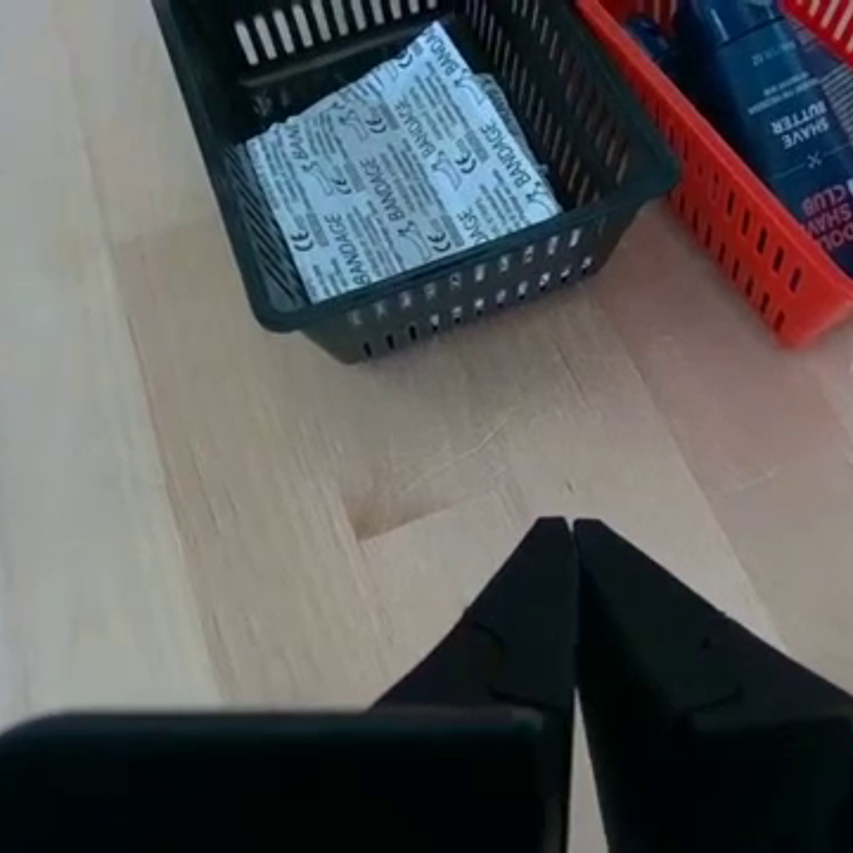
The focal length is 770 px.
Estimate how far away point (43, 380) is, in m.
0.238
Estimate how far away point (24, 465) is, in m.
0.227
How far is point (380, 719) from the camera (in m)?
0.036
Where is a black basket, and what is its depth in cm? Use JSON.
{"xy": [439, 294], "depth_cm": 20.1}
